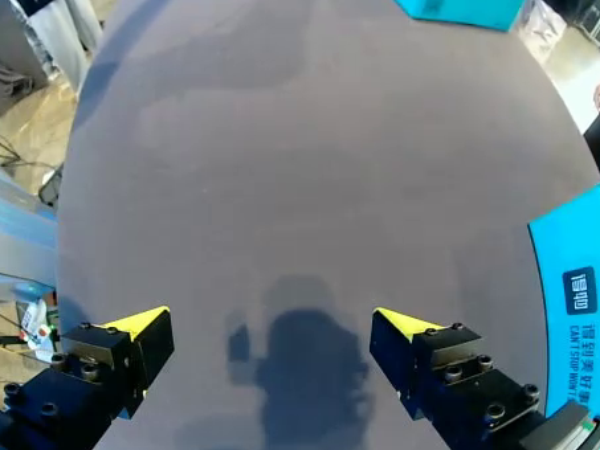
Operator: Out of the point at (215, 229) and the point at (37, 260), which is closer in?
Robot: The point at (215, 229).
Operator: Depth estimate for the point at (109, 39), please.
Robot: 0.400 m.
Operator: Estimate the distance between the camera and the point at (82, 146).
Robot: 0.324 m.
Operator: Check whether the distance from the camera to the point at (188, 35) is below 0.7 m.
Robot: Yes.
